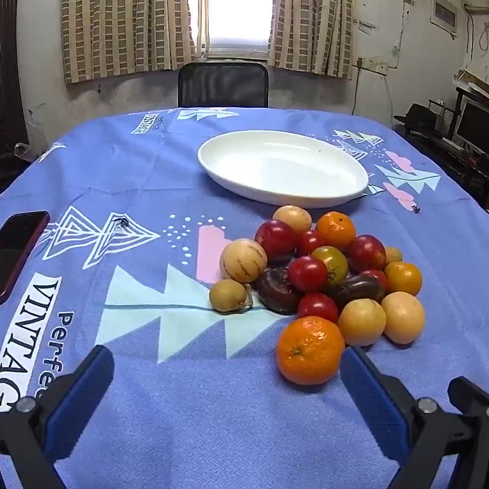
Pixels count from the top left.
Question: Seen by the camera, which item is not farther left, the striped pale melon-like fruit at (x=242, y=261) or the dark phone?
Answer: The striped pale melon-like fruit

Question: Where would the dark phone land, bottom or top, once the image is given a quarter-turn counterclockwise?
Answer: Bottom

